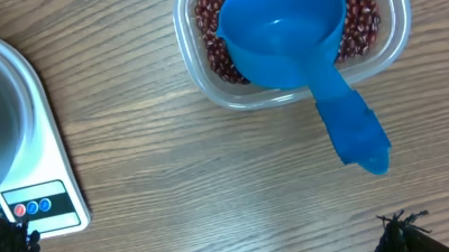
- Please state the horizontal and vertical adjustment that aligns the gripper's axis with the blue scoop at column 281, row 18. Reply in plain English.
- Approximately 6.1 centimeters right and 1.3 centimeters up.
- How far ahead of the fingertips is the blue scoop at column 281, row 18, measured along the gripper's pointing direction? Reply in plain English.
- Still 22.6 centimeters.
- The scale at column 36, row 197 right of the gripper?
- No
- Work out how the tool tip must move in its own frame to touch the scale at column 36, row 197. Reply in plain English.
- Shift 16.8 centimeters left, 16.1 centimeters down and 21.6 centimeters forward.
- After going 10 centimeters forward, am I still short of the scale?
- Yes
